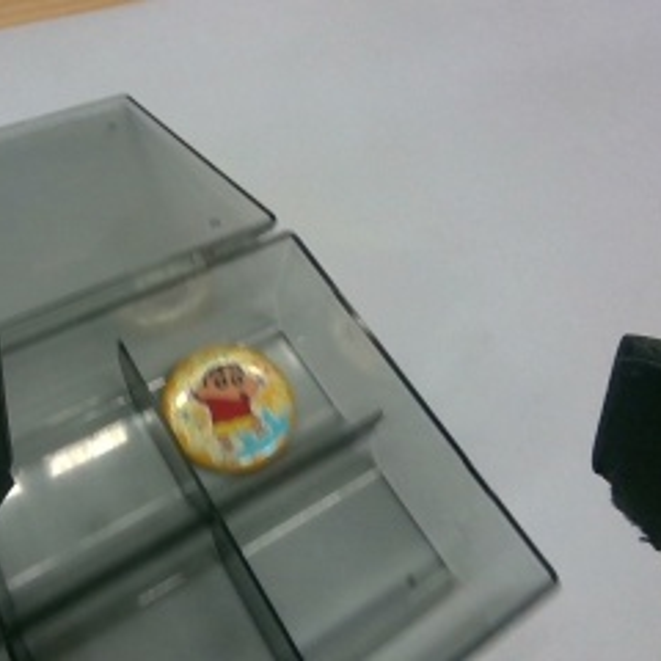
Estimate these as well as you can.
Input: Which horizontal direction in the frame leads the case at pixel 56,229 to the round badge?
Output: right
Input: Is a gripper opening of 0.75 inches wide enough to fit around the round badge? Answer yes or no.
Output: no
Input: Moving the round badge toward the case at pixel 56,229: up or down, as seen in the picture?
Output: up
